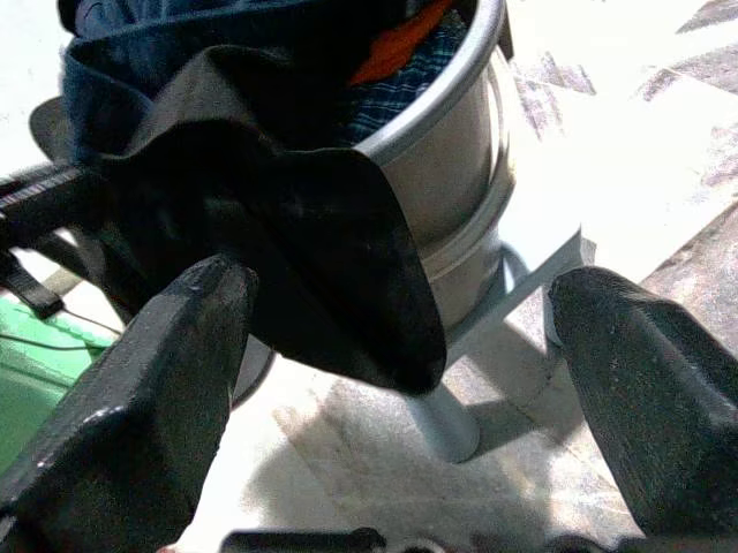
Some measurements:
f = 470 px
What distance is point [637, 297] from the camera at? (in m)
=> 0.077 metres
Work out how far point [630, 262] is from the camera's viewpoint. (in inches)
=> 28.7 inches
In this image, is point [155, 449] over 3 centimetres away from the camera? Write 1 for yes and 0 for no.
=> 1
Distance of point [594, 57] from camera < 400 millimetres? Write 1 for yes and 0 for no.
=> 0
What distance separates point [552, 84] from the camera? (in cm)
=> 98.4 centimetres
